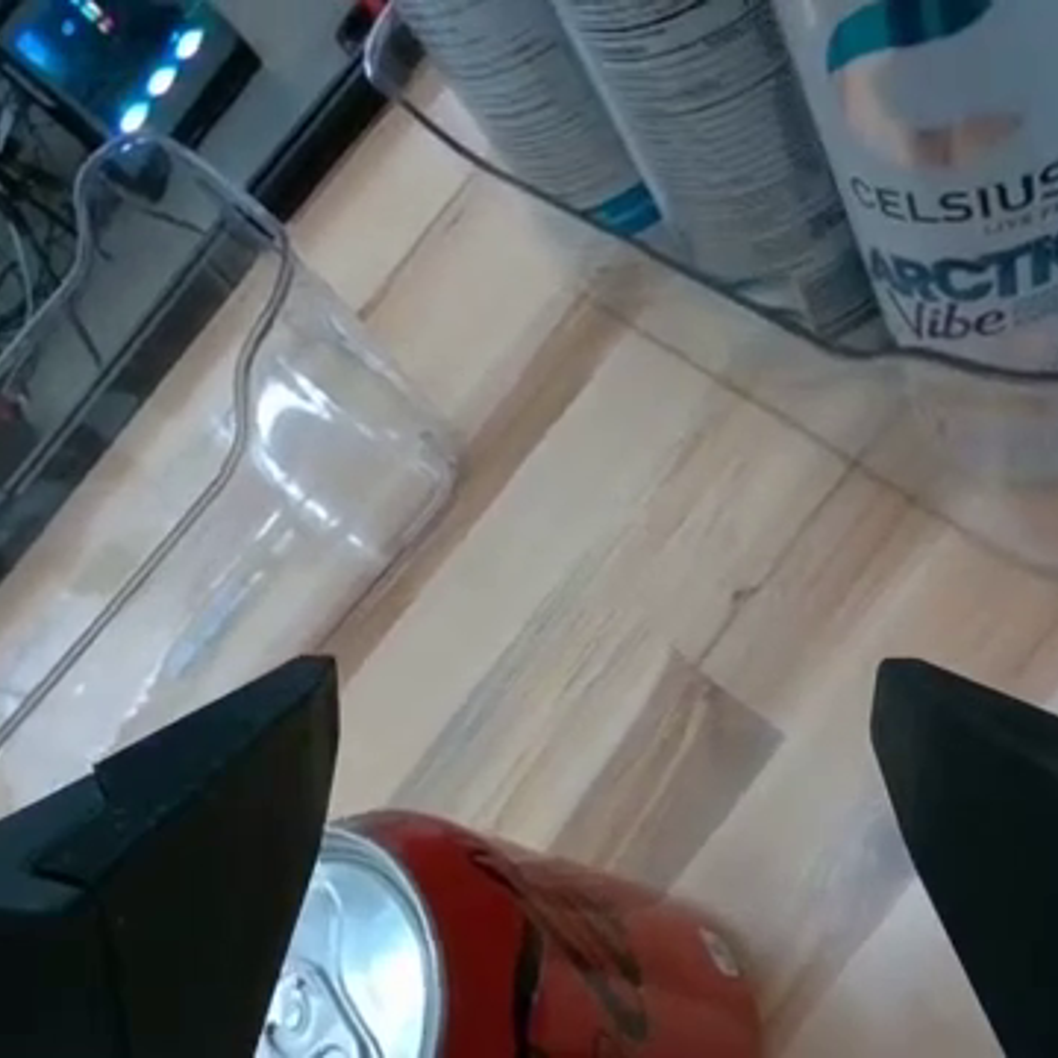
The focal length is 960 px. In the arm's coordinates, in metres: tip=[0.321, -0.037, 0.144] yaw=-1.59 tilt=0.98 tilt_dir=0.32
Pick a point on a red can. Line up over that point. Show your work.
Red can: pixel (483, 947)
Spot straight below the gripper: (847, 916)
Gap right in the image ≈ -0.036 m
Gap up in the image ≈ -0.019 m
Image right, in the arm's axes = (cos(yaw), sin(yaw)) = (cos(-1.59), sin(-1.59)) = (-0.019, -1.000)
Image up, in the arm's axes = (-sin(yaw), cos(yaw)) = (1.000, -0.019)
Move = gap right × image right + gap up × image up = -0.036 × (-0.019, -1.000) + (-0.019) × (1.000, -0.019) = (-0.018, 0.036) m
New position = tip + move = (0.321, -0.037) + (-0.018, 0.036) = (0.303, -0.001) m
Length of the move = √((-0.018)² + 0.036²) = 0.040 m
Lined up already (within 0.02 m)? 0.040 ≥ 0.02, so no
